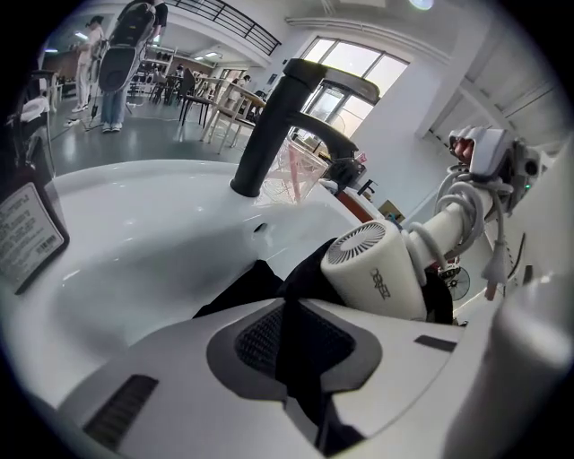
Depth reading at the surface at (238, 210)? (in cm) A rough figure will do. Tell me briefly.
Roughly 16 cm from the viewpoint.
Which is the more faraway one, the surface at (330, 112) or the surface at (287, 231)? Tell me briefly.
Looks like the surface at (330, 112).
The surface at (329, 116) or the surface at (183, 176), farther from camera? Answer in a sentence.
I think the surface at (329, 116).
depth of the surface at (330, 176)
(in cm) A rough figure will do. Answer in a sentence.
Its depth is about 275 cm.
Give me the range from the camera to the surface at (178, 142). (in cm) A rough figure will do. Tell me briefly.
About 107 cm.
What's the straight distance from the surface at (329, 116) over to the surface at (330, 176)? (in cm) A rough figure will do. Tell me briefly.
About 203 cm, straight-line.
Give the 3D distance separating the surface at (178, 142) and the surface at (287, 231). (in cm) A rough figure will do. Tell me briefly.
Looks like 174 cm.
